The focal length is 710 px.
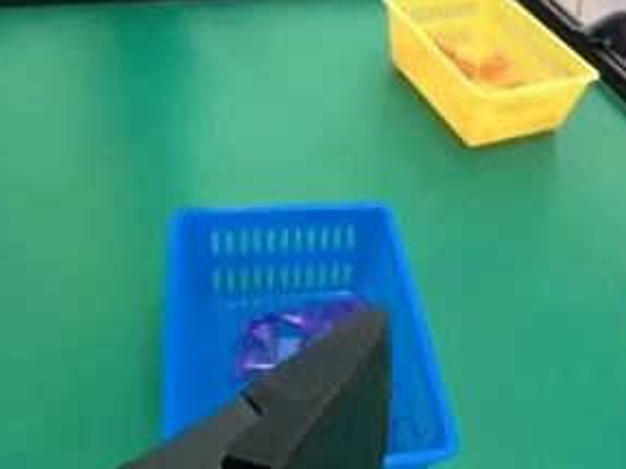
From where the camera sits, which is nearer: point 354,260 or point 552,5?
point 354,260

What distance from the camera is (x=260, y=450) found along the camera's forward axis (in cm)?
6.7

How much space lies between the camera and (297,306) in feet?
1.32

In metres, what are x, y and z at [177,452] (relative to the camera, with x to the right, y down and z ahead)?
(-0.012, 0.020, 0.068)

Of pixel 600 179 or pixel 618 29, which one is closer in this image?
pixel 600 179

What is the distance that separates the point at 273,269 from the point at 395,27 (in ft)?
0.87

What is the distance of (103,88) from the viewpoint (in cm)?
55.0

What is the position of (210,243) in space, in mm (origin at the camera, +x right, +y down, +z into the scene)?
(-50, 4, 382)

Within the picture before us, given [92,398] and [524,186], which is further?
[524,186]

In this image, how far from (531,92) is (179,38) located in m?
0.30

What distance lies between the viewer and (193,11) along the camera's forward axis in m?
0.65

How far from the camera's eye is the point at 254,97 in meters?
0.56

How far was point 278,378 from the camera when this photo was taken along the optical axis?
0.08 metres

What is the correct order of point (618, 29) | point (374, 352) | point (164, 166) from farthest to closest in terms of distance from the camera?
point (618, 29) → point (164, 166) → point (374, 352)

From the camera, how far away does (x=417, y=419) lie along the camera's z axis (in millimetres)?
320

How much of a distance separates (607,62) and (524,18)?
0.339 feet

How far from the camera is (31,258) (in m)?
0.43

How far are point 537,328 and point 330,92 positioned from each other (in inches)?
10.39

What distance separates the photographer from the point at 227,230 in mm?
380

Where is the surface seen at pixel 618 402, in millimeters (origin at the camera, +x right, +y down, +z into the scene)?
(165, 92, 363)

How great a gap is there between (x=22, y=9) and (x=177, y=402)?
0.45 metres

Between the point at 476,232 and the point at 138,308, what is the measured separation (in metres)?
0.21

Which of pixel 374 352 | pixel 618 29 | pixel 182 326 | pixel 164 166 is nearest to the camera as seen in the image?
pixel 374 352
